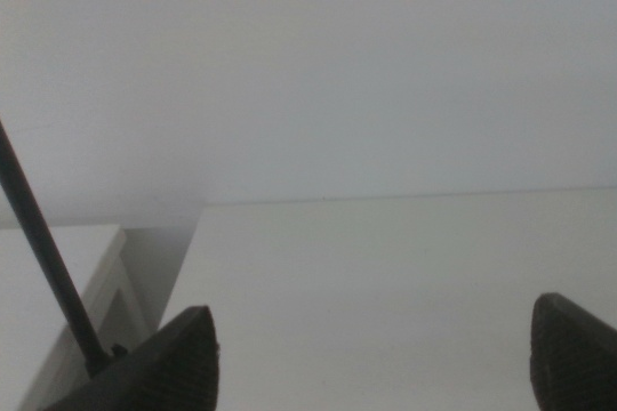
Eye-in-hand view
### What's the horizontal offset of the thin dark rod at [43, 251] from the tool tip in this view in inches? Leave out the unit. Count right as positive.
-10.8

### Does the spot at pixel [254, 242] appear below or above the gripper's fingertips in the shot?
above

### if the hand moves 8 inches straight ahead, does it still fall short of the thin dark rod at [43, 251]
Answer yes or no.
yes

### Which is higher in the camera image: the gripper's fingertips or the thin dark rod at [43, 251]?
the thin dark rod at [43, 251]

